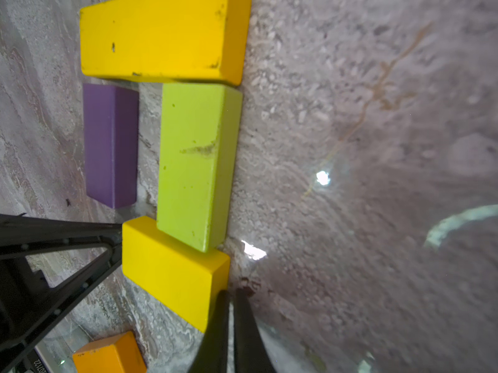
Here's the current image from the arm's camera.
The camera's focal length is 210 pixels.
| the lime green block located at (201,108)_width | 3.2 cm. |
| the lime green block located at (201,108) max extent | 5.9 cm. |
